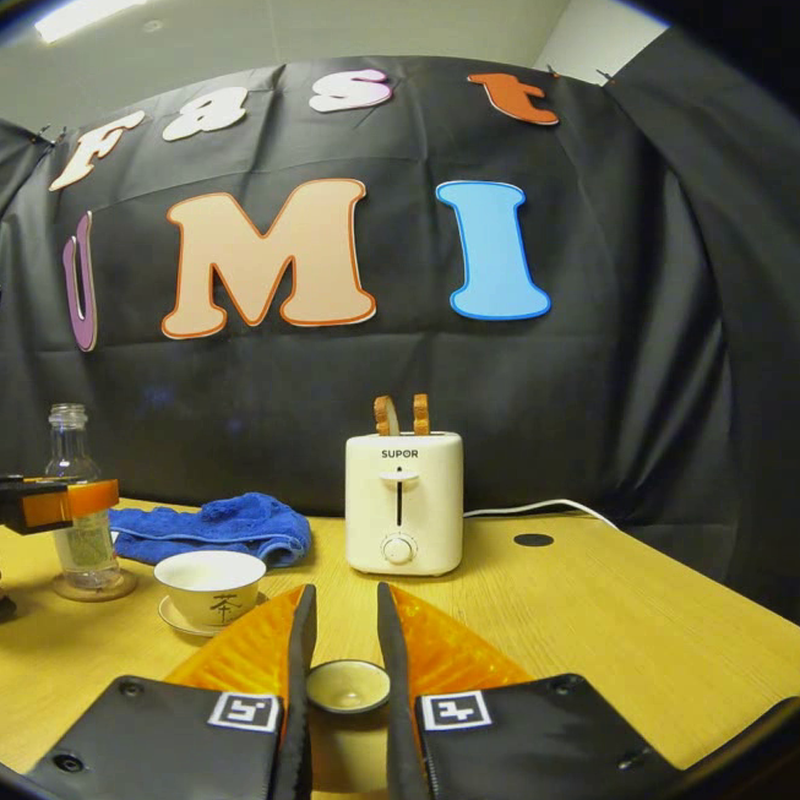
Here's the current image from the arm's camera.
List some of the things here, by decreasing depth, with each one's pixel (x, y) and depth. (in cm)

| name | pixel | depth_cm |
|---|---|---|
| orange letter | [313, 232] | 59.5 |
| blue letter | [498, 284] | 56.4 |
| blue towel | [261, 526] | 45.3 |
| white toaster | [403, 507] | 38.4 |
| clear glass bottle | [85, 549] | 29.0 |

